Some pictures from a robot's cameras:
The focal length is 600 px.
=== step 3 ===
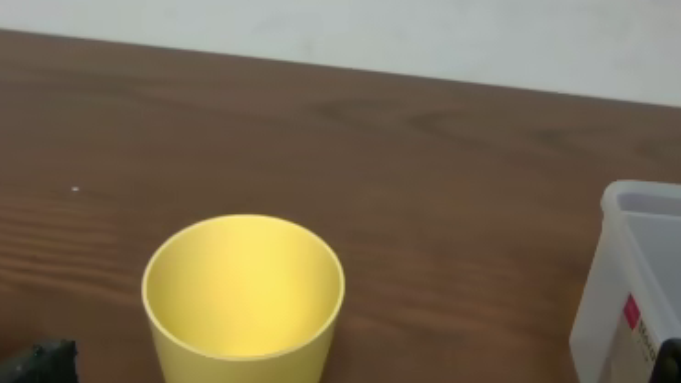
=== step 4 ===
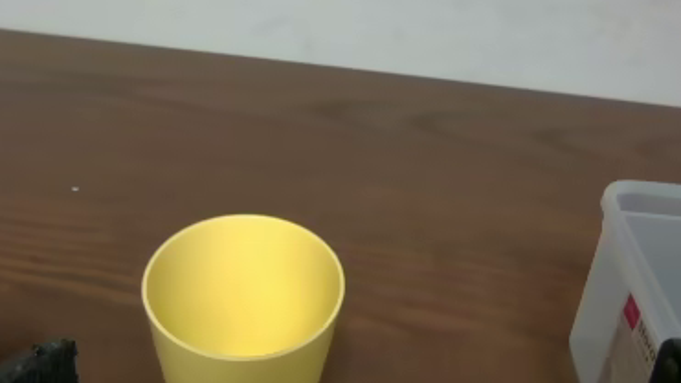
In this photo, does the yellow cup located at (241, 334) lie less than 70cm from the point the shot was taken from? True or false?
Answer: True
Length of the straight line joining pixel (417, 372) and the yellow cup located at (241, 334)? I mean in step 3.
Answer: 9cm
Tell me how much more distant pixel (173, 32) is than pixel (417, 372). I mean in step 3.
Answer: 29cm
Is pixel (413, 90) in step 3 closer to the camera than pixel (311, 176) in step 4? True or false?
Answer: False
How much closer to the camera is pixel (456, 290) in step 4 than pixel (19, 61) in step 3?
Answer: 19cm
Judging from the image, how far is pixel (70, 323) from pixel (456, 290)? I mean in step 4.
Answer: 21cm
